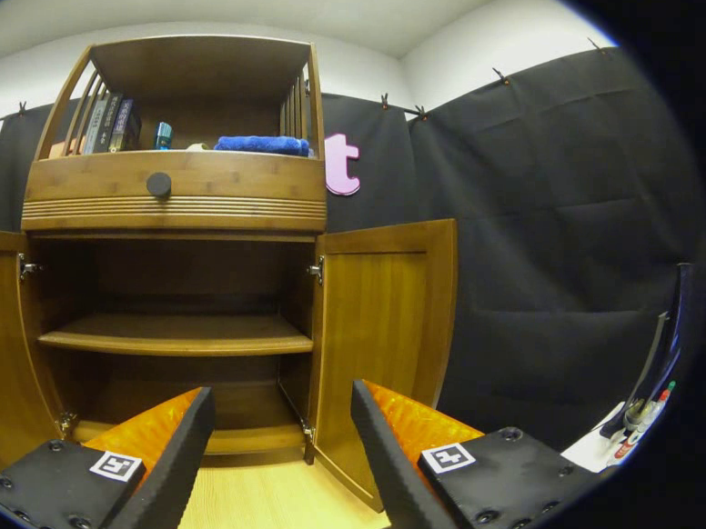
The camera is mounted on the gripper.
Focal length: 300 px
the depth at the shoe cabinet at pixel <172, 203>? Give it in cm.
39.6 centimetres.
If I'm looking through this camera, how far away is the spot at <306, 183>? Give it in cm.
50.9 centimetres.
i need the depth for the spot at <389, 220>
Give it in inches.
50.3 inches.
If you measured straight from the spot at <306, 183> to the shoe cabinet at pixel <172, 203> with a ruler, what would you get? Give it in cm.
24.2 centimetres.
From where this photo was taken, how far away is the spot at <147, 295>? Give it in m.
0.710 metres.
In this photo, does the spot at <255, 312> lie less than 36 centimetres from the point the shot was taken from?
No.
